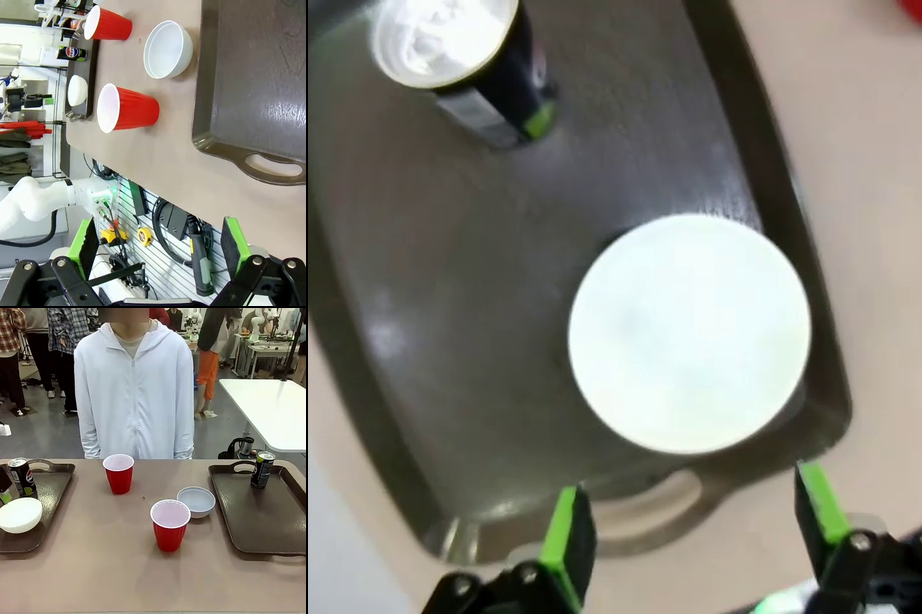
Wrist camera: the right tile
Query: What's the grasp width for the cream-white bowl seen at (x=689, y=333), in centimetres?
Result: I'd say 11.3 centimetres.
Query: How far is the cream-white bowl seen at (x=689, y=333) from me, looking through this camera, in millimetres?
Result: The camera is 208 millimetres from the cream-white bowl seen at (x=689, y=333).
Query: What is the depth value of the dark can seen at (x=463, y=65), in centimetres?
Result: Looks like 11.8 centimetres.
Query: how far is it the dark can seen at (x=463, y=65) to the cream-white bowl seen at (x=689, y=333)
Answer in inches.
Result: 5.6 inches or so.
